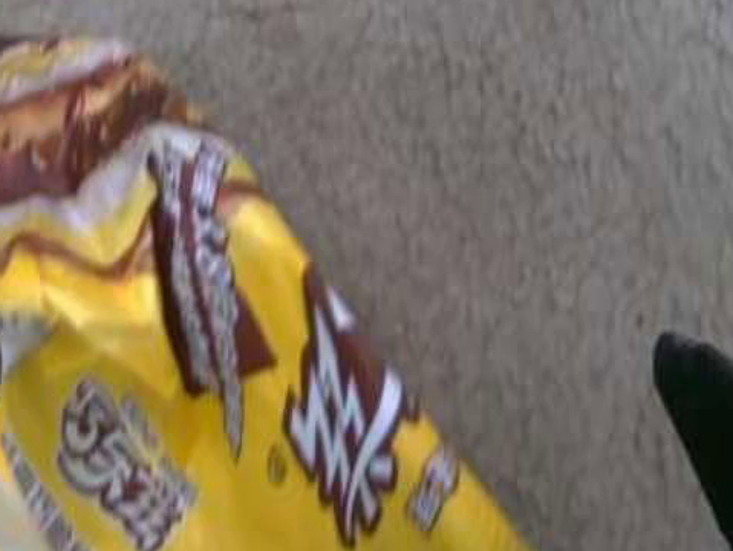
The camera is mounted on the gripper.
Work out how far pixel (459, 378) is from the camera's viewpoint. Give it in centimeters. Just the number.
15.0
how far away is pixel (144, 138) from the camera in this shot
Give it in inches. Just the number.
4.5
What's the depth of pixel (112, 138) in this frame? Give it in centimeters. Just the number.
11.5
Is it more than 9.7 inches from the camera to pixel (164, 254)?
Nope
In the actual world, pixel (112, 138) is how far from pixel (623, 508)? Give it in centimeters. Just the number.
10.9
